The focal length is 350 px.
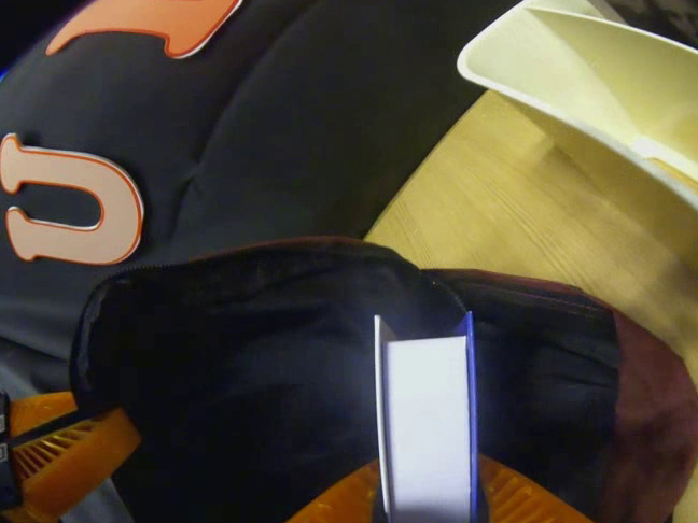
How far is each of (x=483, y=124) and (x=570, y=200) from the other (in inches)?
8.79

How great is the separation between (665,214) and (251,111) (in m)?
0.422

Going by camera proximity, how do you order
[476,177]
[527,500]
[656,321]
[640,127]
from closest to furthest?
[527,500]
[656,321]
[640,127]
[476,177]

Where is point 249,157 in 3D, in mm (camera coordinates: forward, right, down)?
(427, -135, -158)

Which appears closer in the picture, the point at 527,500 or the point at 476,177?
the point at 527,500

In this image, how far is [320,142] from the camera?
444 millimetres

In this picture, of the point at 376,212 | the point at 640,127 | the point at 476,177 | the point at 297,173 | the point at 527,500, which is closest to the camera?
the point at 527,500

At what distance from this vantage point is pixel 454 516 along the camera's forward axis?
87 mm

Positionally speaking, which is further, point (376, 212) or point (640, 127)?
point (376, 212)

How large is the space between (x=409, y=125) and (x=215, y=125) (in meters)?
0.264

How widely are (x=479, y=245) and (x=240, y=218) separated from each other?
337 mm

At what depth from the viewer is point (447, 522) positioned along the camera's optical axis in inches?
3.37

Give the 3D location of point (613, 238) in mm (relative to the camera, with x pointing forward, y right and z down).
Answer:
(222, 212, -32)

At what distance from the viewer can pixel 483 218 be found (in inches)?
14.42

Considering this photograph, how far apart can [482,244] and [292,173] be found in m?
0.279

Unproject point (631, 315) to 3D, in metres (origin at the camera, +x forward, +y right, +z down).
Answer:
(0.188, 0.206, 0.037)

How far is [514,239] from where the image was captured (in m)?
0.318

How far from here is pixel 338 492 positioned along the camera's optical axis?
100 millimetres

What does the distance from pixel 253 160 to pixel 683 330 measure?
49.8 cm

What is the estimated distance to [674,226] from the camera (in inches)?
4.85

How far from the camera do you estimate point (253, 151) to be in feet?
1.384

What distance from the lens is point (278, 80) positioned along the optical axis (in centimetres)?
35.5

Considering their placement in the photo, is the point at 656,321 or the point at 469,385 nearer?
the point at 469,385
